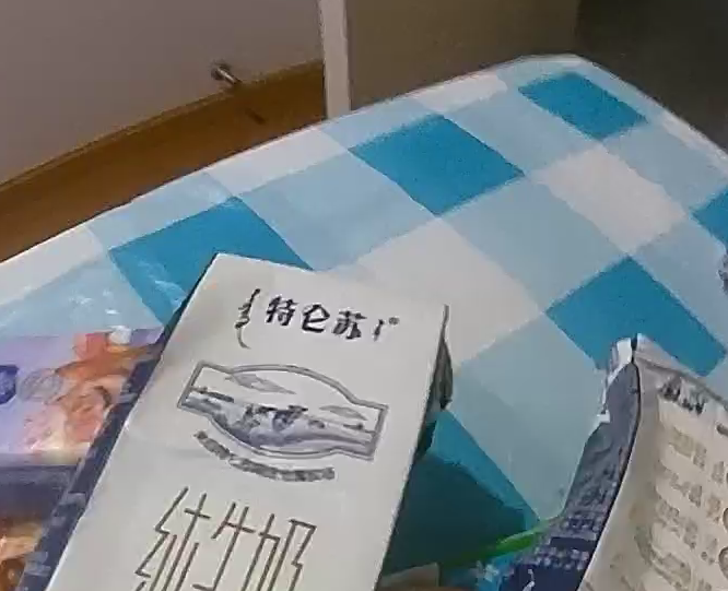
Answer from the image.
> What's the camera depth reading for the upright white milk carton at (220, 556)? Roughly is fine.
102 millimetres.
> I need to know which of point (155, 355) and point (711, 355) is farther from the camera.
Point (711, 355).
> How far off is point (109, 87) from whoever took this picture? Roughly is fine.
1200 millimetres.
